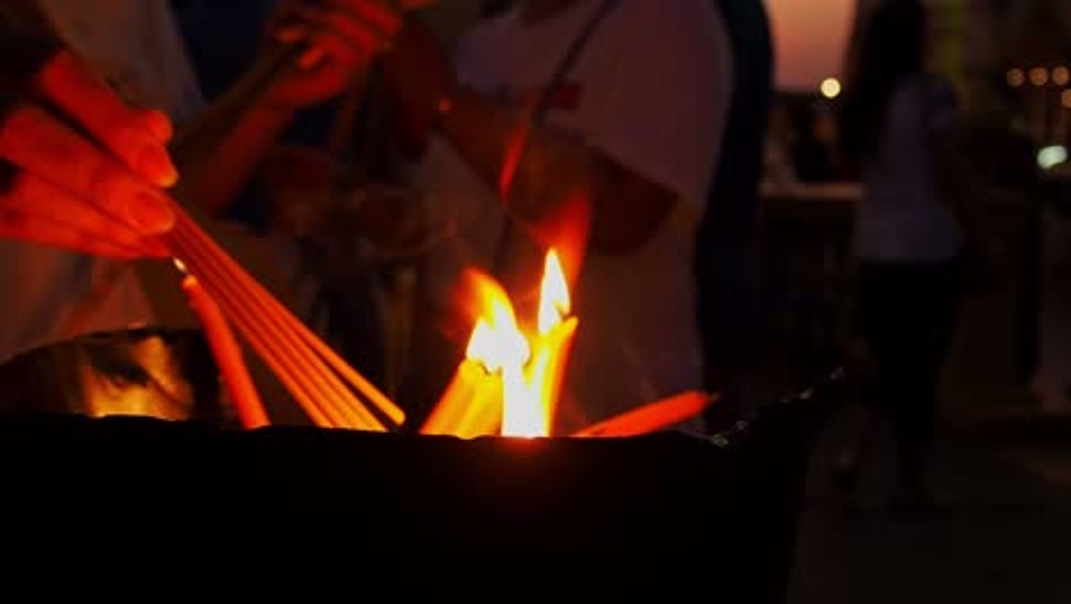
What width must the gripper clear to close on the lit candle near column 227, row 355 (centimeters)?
1.2
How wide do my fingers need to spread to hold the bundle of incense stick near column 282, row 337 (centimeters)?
2.3
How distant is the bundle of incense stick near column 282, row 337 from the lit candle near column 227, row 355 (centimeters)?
3.5
